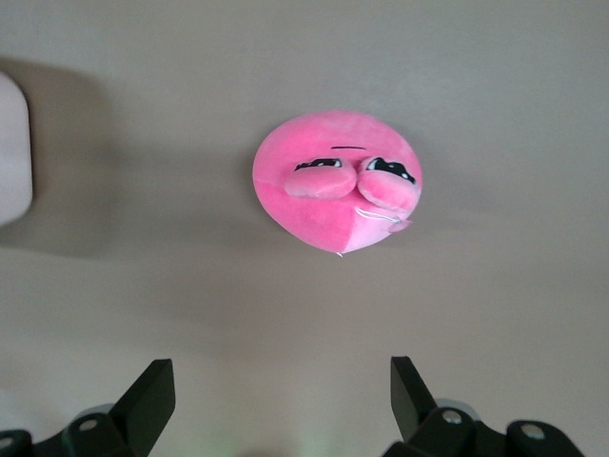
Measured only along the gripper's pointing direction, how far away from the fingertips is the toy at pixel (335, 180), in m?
0.145

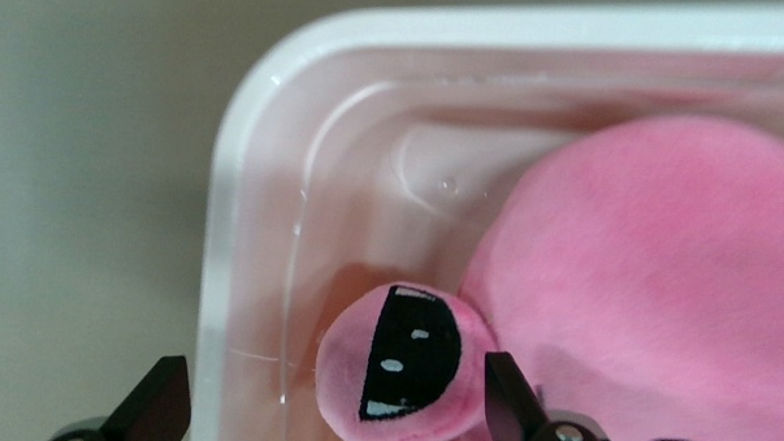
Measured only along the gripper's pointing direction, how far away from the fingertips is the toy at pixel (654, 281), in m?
0.019

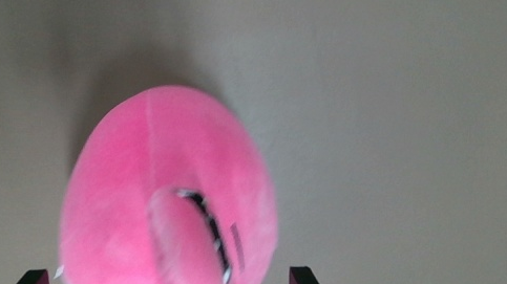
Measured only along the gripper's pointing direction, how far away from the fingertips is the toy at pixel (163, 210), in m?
0.029

